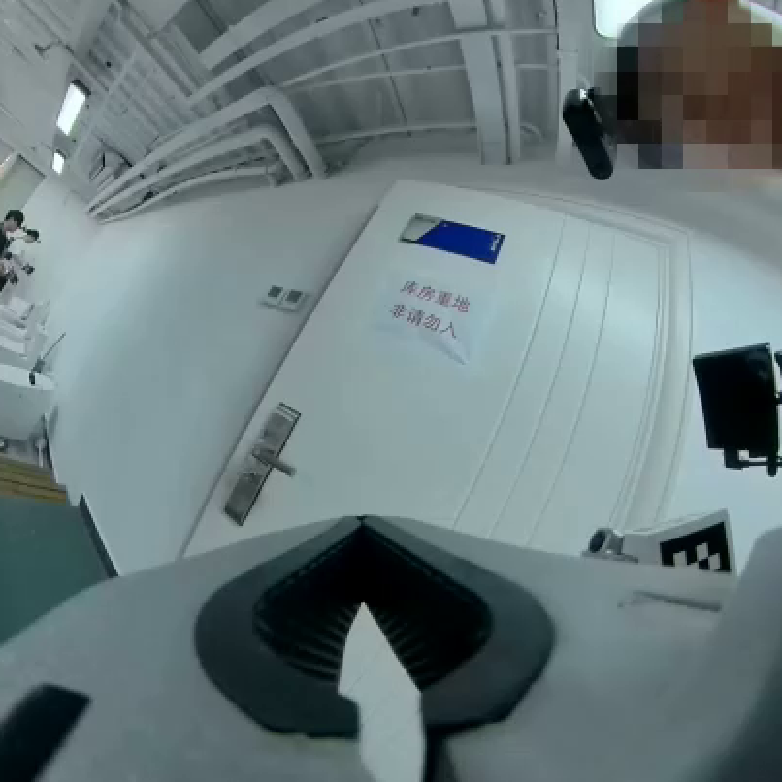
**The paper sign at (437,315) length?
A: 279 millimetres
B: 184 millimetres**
A

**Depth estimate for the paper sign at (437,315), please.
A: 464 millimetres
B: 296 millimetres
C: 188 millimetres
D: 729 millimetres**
D

